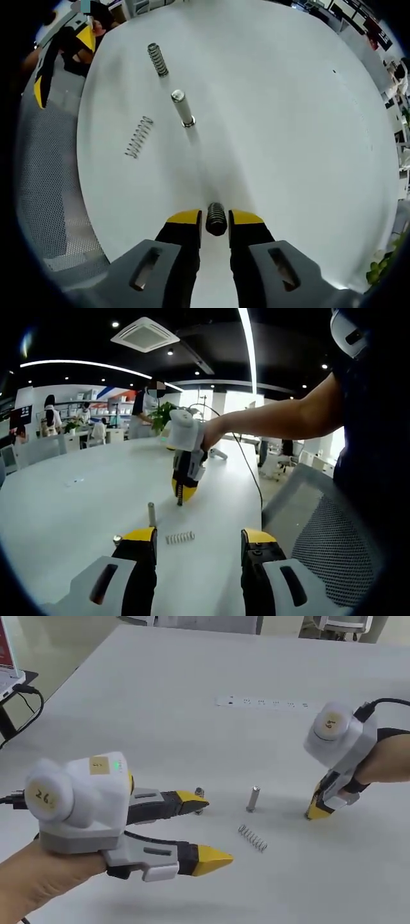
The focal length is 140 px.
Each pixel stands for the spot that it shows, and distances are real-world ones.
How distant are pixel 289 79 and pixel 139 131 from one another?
238mm

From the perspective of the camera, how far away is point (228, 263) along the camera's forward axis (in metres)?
0.121

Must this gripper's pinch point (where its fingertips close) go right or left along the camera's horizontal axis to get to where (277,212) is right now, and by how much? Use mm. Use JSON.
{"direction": "right", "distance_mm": 75}

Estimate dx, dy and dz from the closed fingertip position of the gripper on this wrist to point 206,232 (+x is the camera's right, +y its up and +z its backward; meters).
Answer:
(-0.008, -0.027, -0.006)

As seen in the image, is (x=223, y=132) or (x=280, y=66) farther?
(x=280, y=66)

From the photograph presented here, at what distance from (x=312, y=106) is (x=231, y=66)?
142mm

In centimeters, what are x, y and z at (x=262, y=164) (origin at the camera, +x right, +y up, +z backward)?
(5.9, -1.5, -14.6)

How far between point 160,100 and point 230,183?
5.36 inches

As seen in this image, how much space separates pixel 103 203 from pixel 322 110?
0.365m

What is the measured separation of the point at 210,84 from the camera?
0.550ft

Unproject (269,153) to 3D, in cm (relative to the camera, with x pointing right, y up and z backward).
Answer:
(6.9, -0.2, -14.8)

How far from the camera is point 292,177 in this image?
142 mm

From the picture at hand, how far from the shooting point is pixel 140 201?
138 mm

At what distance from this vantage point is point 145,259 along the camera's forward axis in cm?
4.1

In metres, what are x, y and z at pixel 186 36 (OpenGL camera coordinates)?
(-0.047, 0.226, -0.196)

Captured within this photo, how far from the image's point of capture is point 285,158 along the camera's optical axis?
14.6 centimetres

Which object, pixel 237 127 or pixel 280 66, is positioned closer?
pixel 237 127

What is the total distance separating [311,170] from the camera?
143mm

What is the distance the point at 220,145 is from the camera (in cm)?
15.0

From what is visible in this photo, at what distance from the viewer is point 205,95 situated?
16.4cm

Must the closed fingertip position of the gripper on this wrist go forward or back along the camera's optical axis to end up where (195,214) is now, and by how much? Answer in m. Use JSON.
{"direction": "back", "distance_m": 0.025}

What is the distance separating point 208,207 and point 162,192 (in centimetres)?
5.2

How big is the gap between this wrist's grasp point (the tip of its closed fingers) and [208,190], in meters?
0.025

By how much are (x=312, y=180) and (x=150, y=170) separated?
205mm

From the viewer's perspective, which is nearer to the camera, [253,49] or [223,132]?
[223,132]
